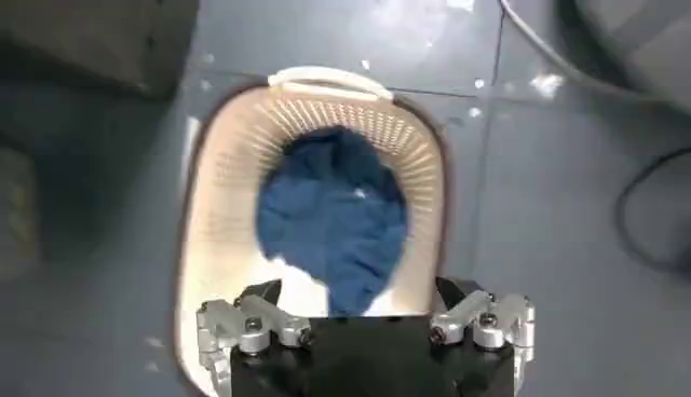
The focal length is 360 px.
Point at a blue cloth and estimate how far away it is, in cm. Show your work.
Pixel: (332, 204)
Endpoints: (280, 164), (393, 269)
Size in the image = √((393 − 280)² + (269 − 164)²) = 154 px
Real size ≈ 19.2 cm
Distance from the camera = focal length × real size / size in the image = 360 × 19.2 / 154 = 44.9 cm
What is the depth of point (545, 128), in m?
0.41
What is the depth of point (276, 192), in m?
0.45
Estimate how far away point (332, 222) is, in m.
0.45
